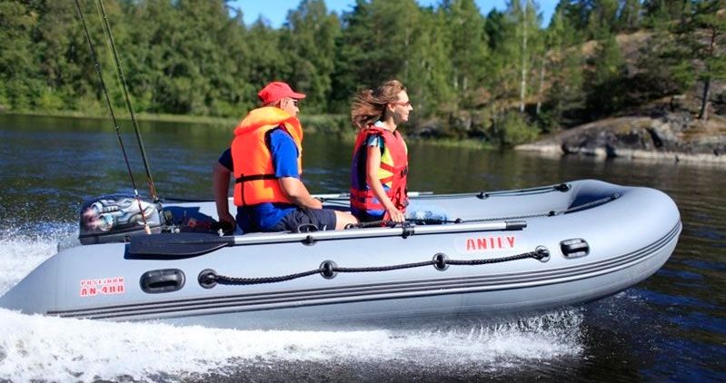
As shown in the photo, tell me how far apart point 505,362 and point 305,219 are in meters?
1.61

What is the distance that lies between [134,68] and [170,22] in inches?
194

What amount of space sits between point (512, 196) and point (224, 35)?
49.7 m

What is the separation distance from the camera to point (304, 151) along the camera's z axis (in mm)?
20750

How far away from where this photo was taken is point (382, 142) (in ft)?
14.0

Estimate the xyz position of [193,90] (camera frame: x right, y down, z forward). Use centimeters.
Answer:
(-1274, -760, 4678)

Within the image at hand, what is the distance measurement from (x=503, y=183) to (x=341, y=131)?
847 inches

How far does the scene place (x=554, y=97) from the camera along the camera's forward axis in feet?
105

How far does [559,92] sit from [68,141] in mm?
23241

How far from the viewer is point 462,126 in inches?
1300

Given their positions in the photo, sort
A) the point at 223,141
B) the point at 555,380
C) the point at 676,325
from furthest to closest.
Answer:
the point at 223,141
the point at 676,325
the point at 555,380

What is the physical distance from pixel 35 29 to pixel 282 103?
4530 centimetres

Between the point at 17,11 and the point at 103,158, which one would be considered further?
the point at 17,11

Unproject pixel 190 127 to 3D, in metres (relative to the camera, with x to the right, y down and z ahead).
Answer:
(-9.27, -3.44, 33.50)

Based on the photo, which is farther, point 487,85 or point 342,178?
point 487,85

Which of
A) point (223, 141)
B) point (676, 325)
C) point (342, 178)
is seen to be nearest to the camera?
point (676, 325)

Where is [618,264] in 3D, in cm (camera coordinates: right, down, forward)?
(185, 53, 452)

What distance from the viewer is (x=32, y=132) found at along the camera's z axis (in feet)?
67.2

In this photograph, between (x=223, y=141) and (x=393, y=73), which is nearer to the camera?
(x=223, y=141)

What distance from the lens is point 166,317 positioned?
3787 mm

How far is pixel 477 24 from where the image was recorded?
36.6 metres

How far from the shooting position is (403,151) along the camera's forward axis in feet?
14.5

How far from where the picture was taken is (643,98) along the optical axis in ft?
99.2
